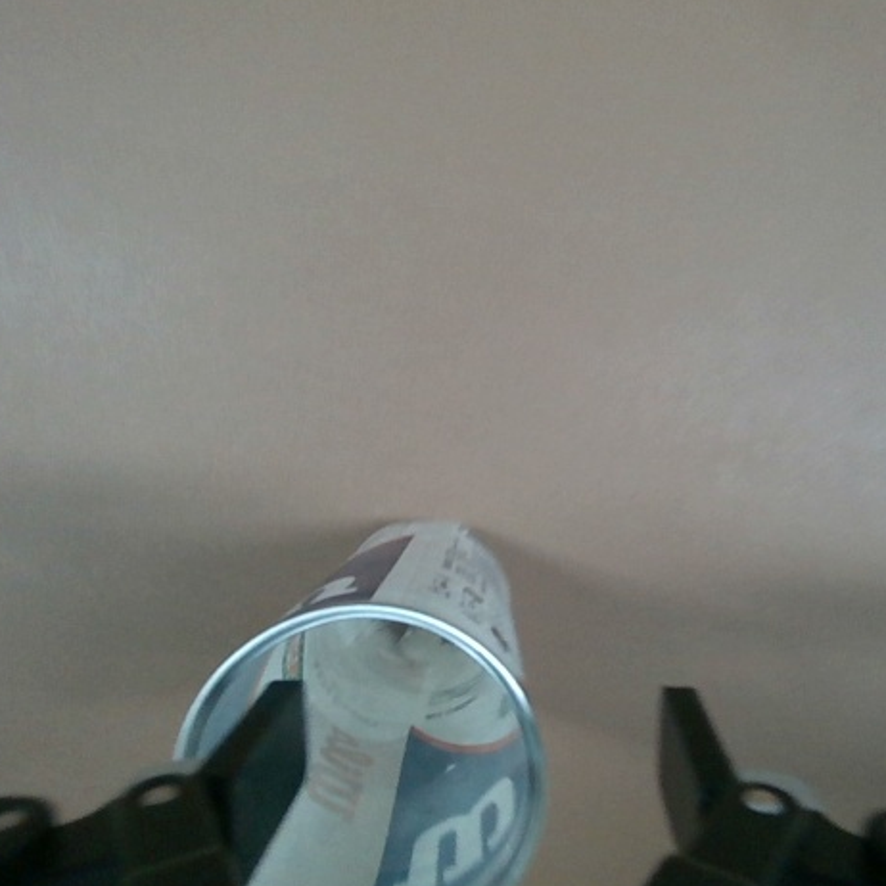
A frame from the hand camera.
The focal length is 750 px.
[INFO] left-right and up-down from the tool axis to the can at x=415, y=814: 2.2 cm left / 4.2 cm down.
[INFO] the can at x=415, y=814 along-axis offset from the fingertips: 4.1 cm.
